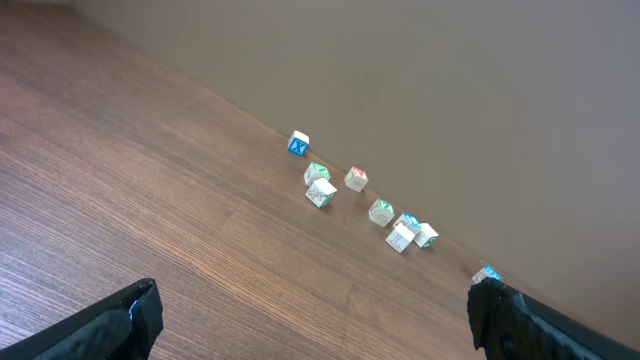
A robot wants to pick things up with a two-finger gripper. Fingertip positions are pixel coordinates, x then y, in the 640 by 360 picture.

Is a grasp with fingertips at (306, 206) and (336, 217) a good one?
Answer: No

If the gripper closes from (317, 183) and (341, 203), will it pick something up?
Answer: No

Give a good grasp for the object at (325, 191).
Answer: [[307, 185], [330, 208]]

